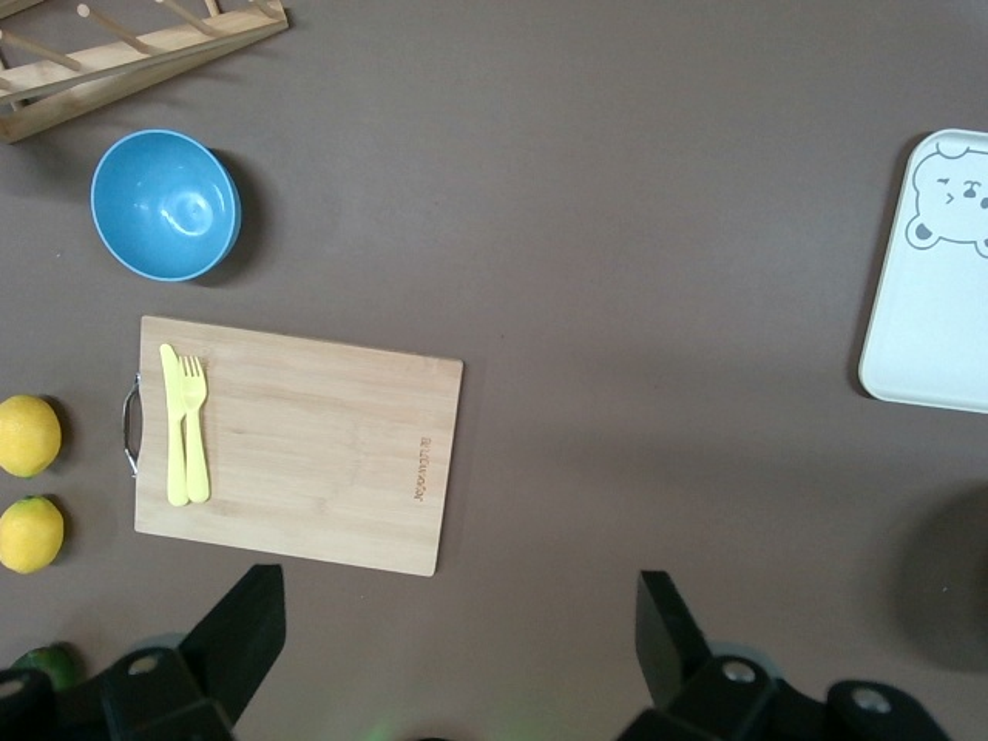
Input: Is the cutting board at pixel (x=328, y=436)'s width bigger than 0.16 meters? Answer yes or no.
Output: Yes.
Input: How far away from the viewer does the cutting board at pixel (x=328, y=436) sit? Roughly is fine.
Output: 0.62 meters.
